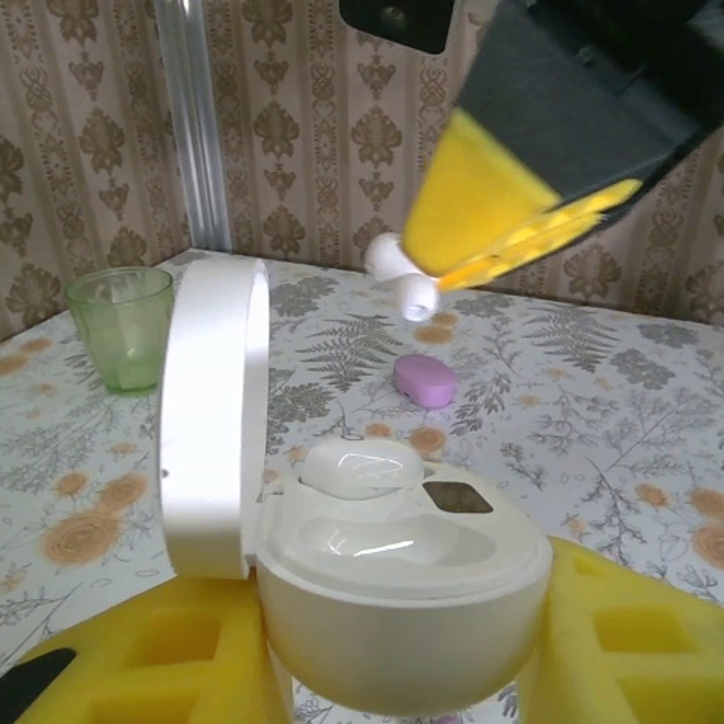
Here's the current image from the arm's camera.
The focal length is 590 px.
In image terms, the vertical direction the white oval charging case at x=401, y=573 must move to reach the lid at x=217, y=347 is up.
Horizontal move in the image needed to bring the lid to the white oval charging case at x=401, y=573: right.
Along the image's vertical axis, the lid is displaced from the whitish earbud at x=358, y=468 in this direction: up.
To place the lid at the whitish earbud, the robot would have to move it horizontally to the right in the image.
